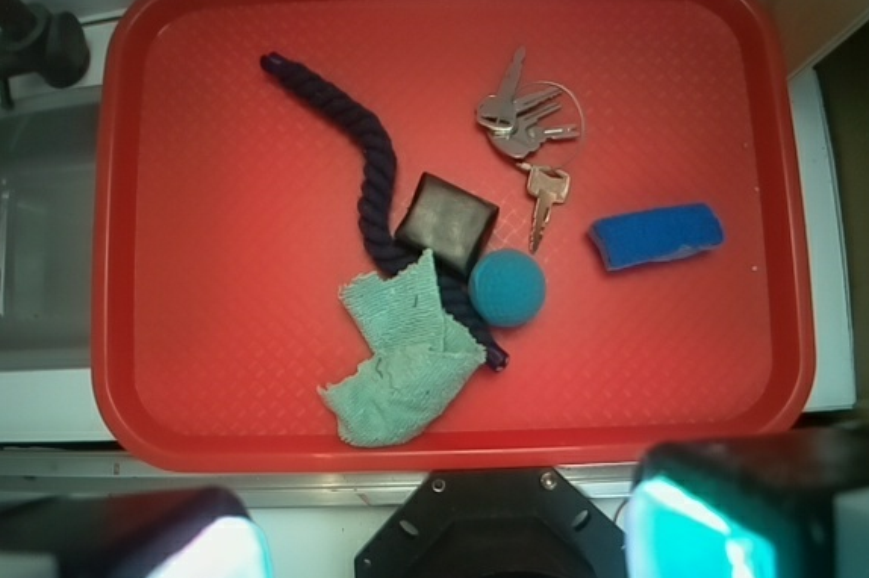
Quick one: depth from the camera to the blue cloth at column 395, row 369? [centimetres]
Looks like 26.1 cm.
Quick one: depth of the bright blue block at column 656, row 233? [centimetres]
Looks like 27.6 cm.
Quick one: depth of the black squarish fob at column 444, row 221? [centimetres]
Looks like 26.7 cm.
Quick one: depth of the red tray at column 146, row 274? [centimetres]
Looks like 28.4 cm.
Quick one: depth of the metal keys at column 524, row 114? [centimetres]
Looks like 29.4 cm.
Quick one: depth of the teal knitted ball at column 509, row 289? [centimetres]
Looks like 25.8 cm.
